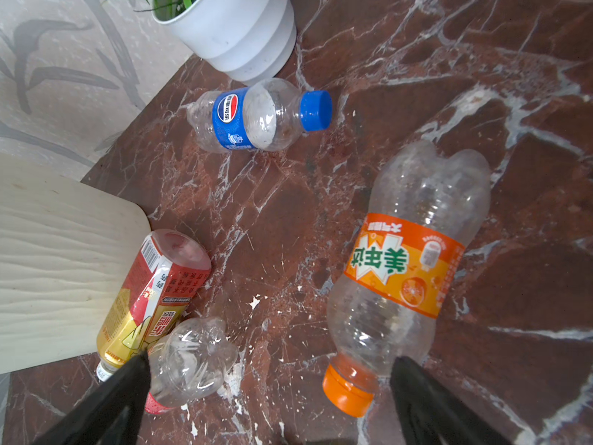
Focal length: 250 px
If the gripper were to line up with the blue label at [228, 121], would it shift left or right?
left
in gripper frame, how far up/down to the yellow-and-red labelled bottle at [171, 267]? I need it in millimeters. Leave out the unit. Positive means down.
+57
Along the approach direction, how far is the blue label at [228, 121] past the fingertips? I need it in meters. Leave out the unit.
0.200
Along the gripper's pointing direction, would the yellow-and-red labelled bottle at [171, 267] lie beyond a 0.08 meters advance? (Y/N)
Y.
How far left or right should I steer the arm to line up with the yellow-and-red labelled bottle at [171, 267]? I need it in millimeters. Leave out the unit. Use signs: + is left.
+90
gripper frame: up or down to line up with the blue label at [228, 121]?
up
